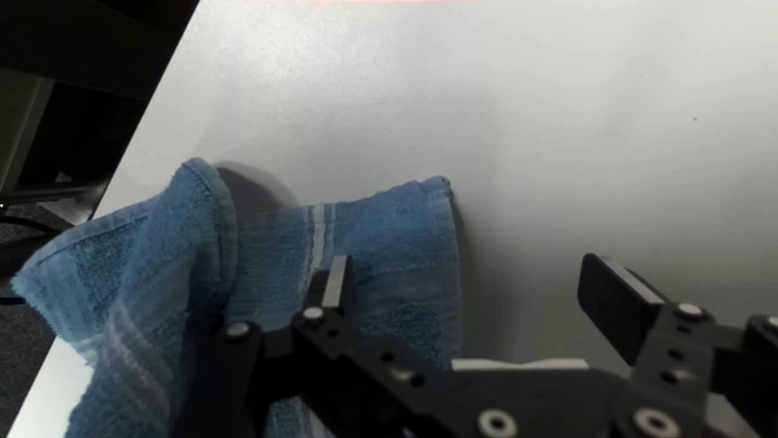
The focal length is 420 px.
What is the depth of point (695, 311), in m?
0.111
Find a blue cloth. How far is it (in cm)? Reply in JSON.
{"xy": [160, 266], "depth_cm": 14.3}
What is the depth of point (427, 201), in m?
0.175
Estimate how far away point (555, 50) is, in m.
0.177
